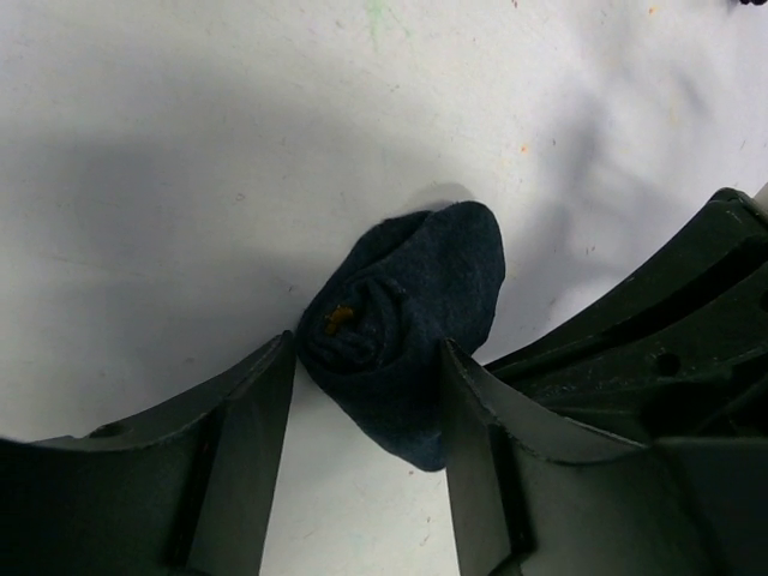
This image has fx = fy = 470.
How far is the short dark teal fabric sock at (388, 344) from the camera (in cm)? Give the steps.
Real size: about 7.9 cm
Opposite edges: (361, 427), (433, 211)
Apparent size = sqrt((433 - 361)^2 + (427 - 211)^2) = 228 px
Depth = focal length * real size / apparent size = 470 * 7.9 / 228 = 16.3 cm
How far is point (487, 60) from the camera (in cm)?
17.0
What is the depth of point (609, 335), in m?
0.160
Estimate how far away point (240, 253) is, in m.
0.134
